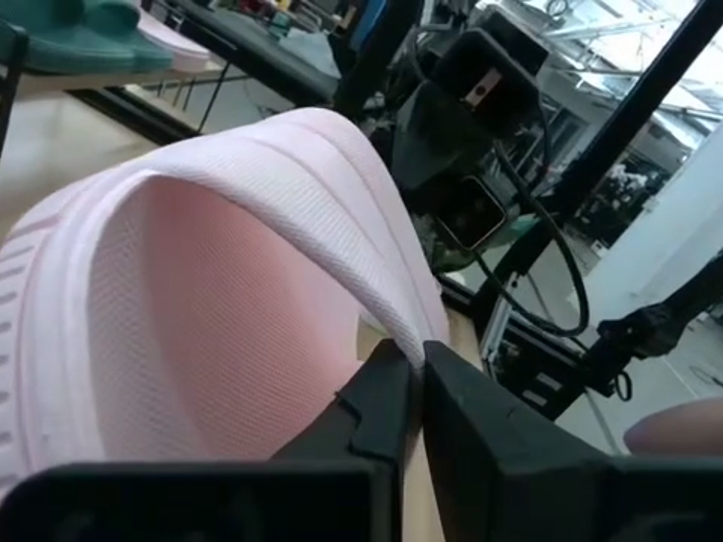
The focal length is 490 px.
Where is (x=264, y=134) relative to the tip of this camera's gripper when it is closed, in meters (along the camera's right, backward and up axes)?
(-0.033, 0.000, 0.051)

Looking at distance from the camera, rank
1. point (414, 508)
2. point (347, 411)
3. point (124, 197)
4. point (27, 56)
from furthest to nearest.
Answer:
point (414, 508) > point (27, 56) > point (124, 197) > point (347, 411)

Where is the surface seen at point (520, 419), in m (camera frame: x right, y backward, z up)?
(0.022, -0.068, -0.021)

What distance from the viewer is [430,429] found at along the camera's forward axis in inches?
3.46

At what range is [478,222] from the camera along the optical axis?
31.3 centimetres

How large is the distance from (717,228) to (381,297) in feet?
12.515

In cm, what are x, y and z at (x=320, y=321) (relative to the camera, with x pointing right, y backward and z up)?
(-1.4, -16.1, -1.7)

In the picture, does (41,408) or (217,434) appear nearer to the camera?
(41,408)

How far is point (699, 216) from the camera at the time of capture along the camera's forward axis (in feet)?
10.244

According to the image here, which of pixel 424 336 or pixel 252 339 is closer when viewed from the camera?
pixel 424 336

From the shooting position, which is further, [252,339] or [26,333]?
[252,339]

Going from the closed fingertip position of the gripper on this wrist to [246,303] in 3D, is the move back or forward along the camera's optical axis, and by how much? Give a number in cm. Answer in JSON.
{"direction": "forward", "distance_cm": 4.0}

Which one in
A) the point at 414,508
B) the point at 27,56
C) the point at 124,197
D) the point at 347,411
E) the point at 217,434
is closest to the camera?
the point at 347,411

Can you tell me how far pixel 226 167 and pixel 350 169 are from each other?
1.27 inches

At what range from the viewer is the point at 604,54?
412.9 cm

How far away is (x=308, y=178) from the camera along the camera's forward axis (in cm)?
10.2

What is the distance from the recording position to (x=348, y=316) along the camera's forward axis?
0.163 meters

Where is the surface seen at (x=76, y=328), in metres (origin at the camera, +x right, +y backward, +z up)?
(-0.051, -0.087, -0.010)

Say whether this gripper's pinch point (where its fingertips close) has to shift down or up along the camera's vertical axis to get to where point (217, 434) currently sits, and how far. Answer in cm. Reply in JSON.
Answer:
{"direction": "down", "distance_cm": 2.8}

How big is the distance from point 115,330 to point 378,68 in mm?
611

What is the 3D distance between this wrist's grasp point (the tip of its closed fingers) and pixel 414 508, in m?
0.393

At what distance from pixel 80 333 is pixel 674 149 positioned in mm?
4858

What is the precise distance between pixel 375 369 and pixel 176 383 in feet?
0.243

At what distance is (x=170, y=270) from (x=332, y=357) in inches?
2.28

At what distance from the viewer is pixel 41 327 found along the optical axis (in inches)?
3.34

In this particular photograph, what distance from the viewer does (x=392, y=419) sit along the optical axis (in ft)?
0.225

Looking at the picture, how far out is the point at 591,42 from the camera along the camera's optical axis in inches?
162.40
